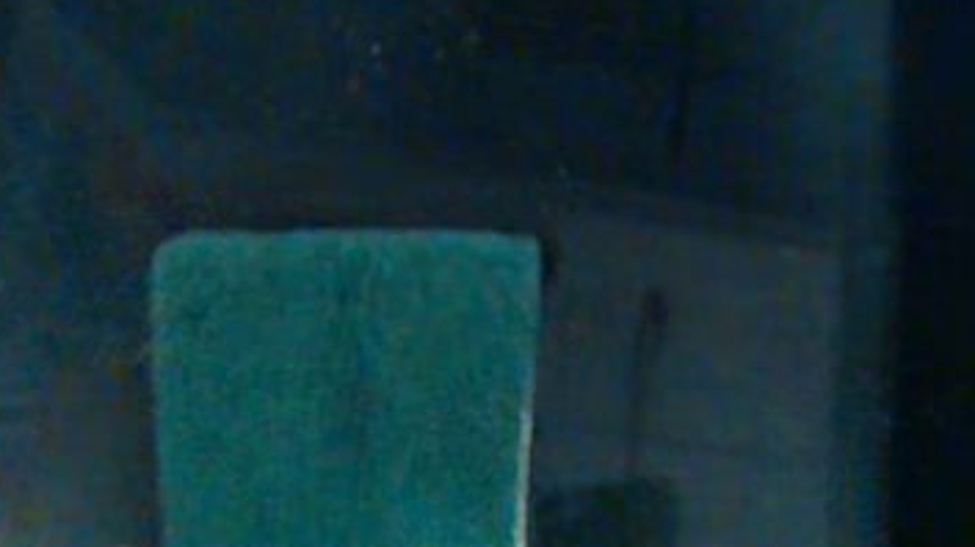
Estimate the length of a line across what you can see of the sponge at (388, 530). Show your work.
Physical span ≈ 5.1 cm
Endpoints: (164, 530), (523, 530)
Span in pixels = 523 - 164 = 359 px
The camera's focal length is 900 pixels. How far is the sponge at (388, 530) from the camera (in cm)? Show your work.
Depth = focal length * physical span / span in pixels = 900 * 5.1 / 359 = 12.8 cm
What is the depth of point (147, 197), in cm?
15.5
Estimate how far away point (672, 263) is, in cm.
17.0
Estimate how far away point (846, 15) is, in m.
0.18
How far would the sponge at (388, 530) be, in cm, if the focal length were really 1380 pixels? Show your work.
Depth = focal length * physical span / span in pixels = 1380 * 5.1 / 359 = 19.6 cm
